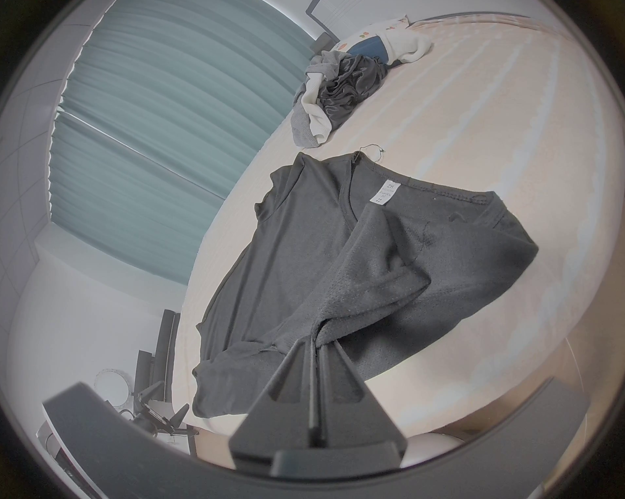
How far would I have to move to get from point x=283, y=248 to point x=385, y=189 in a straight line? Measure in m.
0.17 m.
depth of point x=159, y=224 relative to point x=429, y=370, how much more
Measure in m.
1.36 m.
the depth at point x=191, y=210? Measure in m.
1.50 m.
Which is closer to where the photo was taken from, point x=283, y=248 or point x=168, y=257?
Point x=283, y=248.
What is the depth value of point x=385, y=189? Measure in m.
0.17 m.
